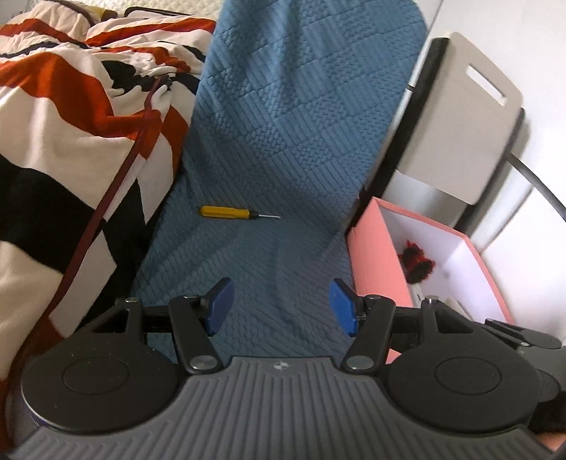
Could you estimate how far point (140, 90) is from the camera in mm? Answer: 379 mm
Could you estimate how far point (260, 39) is from the camera in mm? Answer: 359 mm
Could you estimate how far point (282, 74) is from the camera in mm? Answer: 391 mm
Could you estimate how far point (397, 217) is from the camera in mm? Answer: 539 mm
